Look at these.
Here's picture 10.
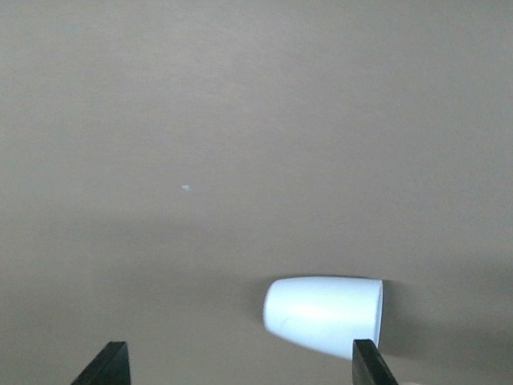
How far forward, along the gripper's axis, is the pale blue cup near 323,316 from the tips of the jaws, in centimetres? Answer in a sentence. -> Along the tool axis, the pale blue cup near 323,316 sits beyond the tool tip by 17.7 centimetres.
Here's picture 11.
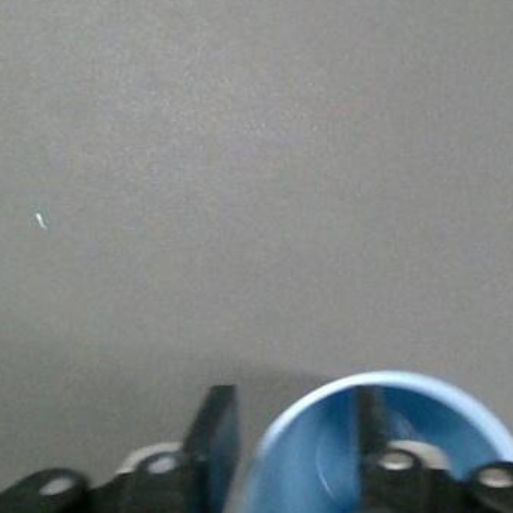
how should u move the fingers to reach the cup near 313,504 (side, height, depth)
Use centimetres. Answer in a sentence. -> The hand-frame displacement from the fingertips to the cup near 313,504 is 0.4 centimetres to the right, 3.5 centimetres down and 2.8 centimetres forward.
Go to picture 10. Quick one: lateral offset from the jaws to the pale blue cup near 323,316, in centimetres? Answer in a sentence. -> The side-to-side move that centers the gripper on the pale blue cup near 323,316 is 6.2 centimetres to the right.
